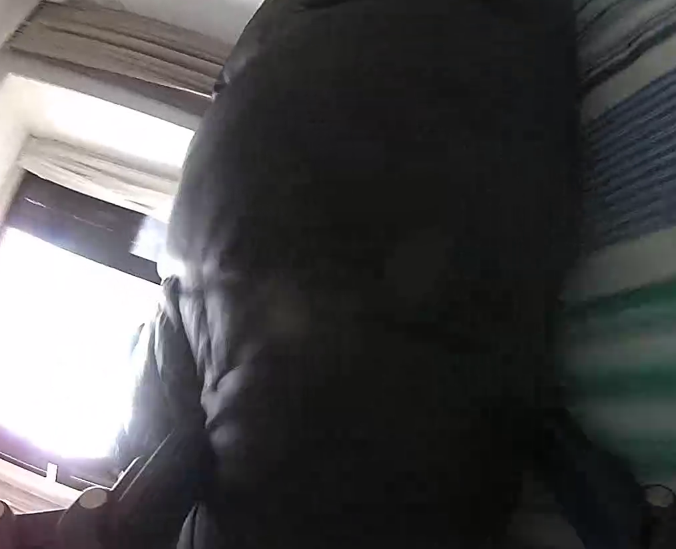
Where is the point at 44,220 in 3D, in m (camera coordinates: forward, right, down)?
(2.414, -2.144, -0.412)

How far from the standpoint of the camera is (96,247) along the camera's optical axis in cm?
258.3

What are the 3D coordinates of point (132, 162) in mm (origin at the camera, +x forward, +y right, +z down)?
(2536, -1439, -781)

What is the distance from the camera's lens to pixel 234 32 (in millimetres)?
2044

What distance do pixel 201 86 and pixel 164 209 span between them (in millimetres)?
947

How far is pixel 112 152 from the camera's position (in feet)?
8.07

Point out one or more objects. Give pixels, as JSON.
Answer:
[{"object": "bright window", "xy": [50, 325]}, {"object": "jacket", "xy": [384, 231]}]

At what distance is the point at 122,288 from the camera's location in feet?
8.61

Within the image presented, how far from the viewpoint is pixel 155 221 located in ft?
9.10

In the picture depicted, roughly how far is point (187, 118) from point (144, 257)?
3.622ft

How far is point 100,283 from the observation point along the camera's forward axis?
2.55 m

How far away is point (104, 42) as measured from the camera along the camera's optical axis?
1860 millimetres

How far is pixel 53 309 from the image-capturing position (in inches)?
91.49
